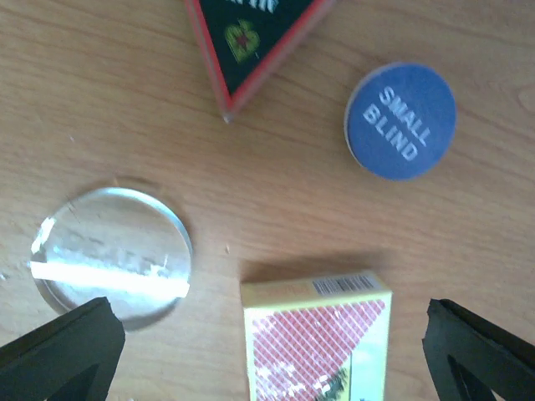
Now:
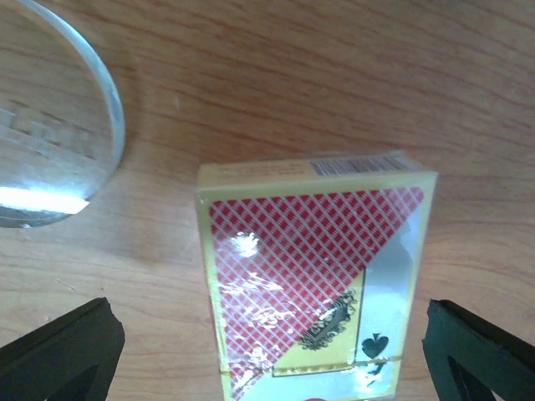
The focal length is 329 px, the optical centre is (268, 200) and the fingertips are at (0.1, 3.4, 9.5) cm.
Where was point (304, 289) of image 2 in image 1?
[311, 369]
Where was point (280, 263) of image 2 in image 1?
[296, 352]
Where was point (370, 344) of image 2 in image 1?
out of view
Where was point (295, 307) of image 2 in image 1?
[306, 382]
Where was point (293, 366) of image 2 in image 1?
out of view
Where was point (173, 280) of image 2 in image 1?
[216, 364]
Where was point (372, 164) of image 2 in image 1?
[352, 283]
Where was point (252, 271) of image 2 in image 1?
[277, 358]
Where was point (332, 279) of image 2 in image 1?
[330, 361]
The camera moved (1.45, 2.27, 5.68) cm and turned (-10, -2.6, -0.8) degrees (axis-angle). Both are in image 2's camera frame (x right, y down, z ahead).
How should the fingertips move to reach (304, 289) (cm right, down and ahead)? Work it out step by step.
Match in image 1: (311, 369)
Lens distortion: small
With the camera's turn undone = (311, 369) rotated by (10, 2.6, 0.8) degrees = (321, 303)
Parallax in x = 321 - 304 = 17 px
Pixels from centre = 321 - 268 = 53 px
Depth = (focal length * move right - pixels from centre * move ahead) / parallax = (329 * 1.45 - 53 * 5.68) / 17 = (477.05 - 301.04) / 17 = 176.01 / 17 = 10.4 cm
Right of the camera = (x - centre x) * depth / focal length = (304 - 268) * 10.4 / 329 = 1.1 cm
Down from the camera = (y - centre y) * depth / focal length = (289 - 200) * 10.4 / 329 = 2.8 cm
From the fingertips = (right, down, depth) - fingertips = (1.1, 2.8, 10.4) - (0.1, 3.4, 9.5) = (1.0, -0.6, 0.9) cm
Between the fingers? maybe
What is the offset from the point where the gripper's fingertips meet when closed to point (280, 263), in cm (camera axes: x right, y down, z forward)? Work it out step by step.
Match in image 1: (296, 352)
Lens distortion: small
With the camera's turn undone = (296, 352) rotated by (10, 2.6, 0.8) degrees = (307, 288)
Parallax in x = 307 - 280 = 27 px
Pixels from centre = 307 - 268 = 39 px
Depth = (focal length * move right - pixels from centre * move ahead) / parallax = (329 * 1.45 - 39 * 5.68) / 27 = (477.05 - 221.52) / 27 = 255.53 / 27 = 9.5 cm
Right of the camera = (x - centre x) * depth / focal length = (280 - 268) * 9.5 / 329 = 0.3 cm
Down from the camera = (y - centre y) * depth / focal length = (263 - 200) * 9.5 / 329 = 1.8 cm
From the fingertips = (right, down, depth) - fingertips = (0.3, 1.8, 9.5) - (0.1, 3.4, 9.5) = (0.2, -1.6, 0.0) cm
Between the fingers? maybe
